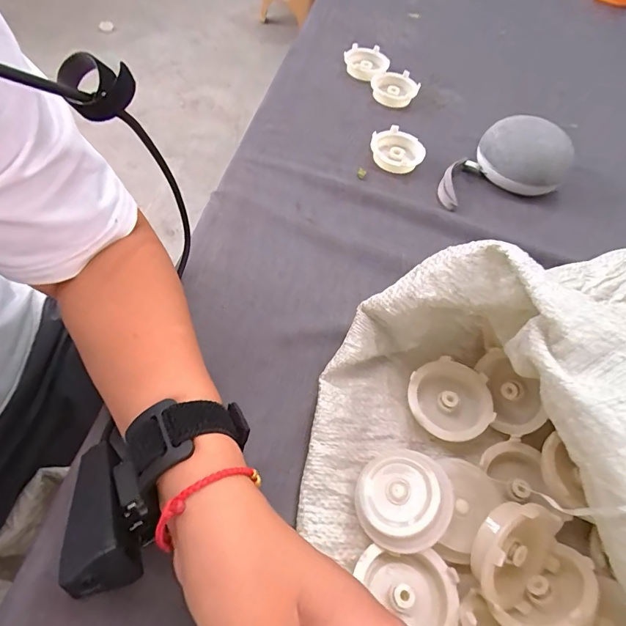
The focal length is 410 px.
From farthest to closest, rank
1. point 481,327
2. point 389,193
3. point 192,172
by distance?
1. point 192,172
2. point 389,193
3. point 481,327

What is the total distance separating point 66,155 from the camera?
0.746 ft

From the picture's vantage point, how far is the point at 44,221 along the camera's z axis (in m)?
0.23

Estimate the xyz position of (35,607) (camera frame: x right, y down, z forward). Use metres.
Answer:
(-0.149, 0.158, 0.223)

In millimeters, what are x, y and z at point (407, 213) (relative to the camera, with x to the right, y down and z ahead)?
(93, -98, 408)

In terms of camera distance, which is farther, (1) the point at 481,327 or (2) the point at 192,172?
(2) the point at 192,172

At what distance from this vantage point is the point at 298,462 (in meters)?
0.27

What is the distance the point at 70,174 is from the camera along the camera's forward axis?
23.3cm

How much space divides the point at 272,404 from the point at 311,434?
0.129 ft

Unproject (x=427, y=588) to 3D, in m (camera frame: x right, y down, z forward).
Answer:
(0.067, 0.160, 0.241)

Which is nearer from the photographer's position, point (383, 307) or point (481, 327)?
point (383, 307)

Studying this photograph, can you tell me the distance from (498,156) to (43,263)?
41.7cm

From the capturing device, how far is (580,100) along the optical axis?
2.257ft

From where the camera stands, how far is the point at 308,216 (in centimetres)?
39.2

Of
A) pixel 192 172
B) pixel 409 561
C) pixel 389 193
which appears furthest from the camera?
pixel 192 172

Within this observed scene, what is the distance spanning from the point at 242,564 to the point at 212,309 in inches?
8.29

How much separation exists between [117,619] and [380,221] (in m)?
0.35

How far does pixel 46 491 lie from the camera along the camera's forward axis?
0.40m

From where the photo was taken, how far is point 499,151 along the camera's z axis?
0.43m

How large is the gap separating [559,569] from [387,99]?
51.0 centimetres

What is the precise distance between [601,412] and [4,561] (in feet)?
1.63

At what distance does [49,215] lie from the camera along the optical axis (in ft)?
0.75
